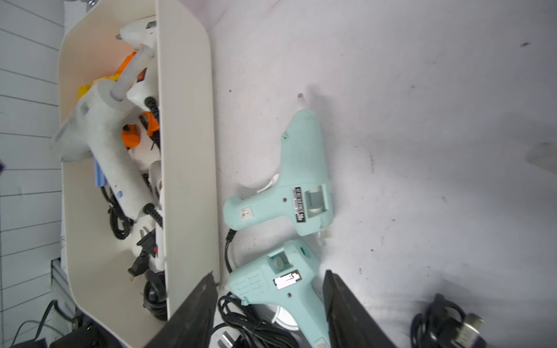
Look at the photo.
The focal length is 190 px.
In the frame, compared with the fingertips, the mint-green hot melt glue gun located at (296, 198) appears higher.
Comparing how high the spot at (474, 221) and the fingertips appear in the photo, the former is higher.
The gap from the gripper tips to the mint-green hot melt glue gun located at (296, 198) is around 78 mm.
